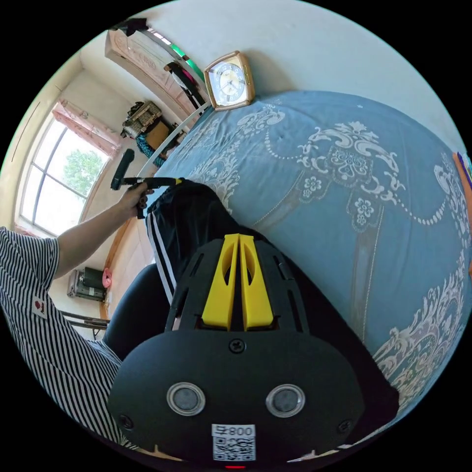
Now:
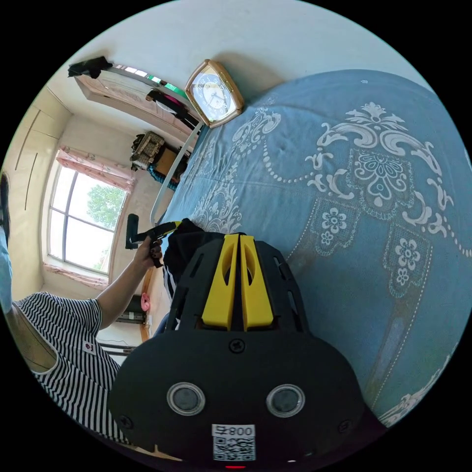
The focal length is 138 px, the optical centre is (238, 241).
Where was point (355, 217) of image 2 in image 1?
[327, 183]
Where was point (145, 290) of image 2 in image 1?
[108, 265]
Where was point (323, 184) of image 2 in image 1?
[308, 162]
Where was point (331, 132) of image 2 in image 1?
[320, 133]
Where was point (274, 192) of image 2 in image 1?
[270, 163]
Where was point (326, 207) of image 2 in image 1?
[308, 175]
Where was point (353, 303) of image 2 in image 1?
[326, 233]
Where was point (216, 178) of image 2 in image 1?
[217, 150]
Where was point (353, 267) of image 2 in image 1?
[325, 211]
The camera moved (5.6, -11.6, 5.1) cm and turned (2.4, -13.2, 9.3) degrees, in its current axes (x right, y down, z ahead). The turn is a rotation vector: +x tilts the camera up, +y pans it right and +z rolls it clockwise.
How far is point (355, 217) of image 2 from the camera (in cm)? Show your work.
In image 1: (327, 183)
Lens distortion: too large to triangulate
Depth by eye: about 15.6 cm
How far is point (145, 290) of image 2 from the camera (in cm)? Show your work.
In image 1: (108, 265)
Lens distortion: too large to triangulate
Depth by eye: about 319.8 cm
